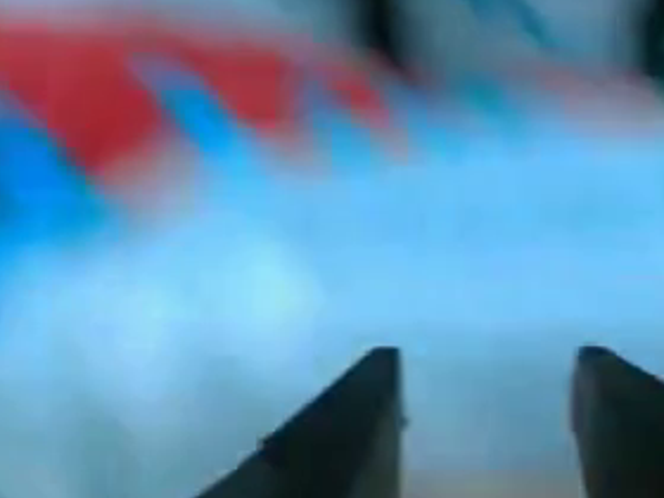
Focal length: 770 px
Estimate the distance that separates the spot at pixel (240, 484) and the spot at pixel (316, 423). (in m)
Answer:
0.013 m.
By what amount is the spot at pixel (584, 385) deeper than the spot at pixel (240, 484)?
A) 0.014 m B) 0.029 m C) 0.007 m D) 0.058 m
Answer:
B
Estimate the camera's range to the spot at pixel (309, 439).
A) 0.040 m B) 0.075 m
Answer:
B
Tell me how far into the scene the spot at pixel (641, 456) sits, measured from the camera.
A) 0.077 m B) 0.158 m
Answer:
A
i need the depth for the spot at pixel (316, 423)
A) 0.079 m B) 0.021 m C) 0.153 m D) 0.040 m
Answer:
A
